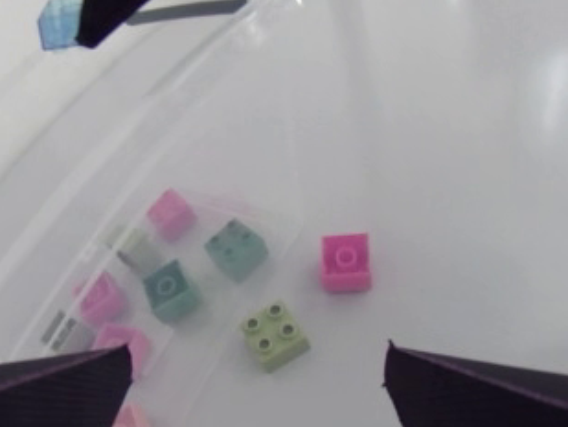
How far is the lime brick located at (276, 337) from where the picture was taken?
Maybe 0.242 metres.
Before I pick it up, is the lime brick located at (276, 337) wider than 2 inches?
No
